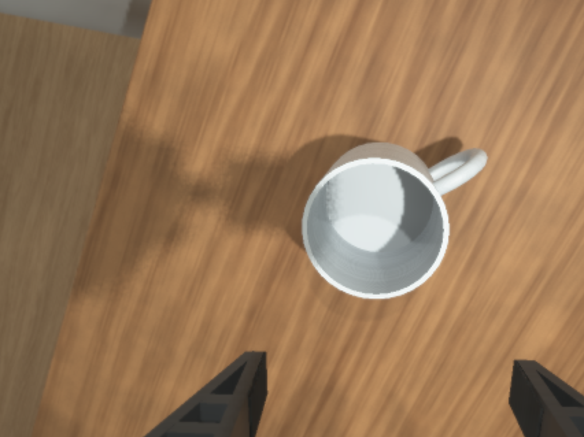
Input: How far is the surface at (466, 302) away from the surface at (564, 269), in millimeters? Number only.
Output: 77
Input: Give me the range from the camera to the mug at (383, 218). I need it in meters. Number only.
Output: 0.366
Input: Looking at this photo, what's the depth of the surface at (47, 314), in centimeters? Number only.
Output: 161.5
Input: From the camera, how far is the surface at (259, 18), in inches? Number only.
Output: 13.8
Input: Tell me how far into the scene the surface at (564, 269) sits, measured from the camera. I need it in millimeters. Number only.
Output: 351
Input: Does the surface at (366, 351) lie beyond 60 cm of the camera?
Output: No.
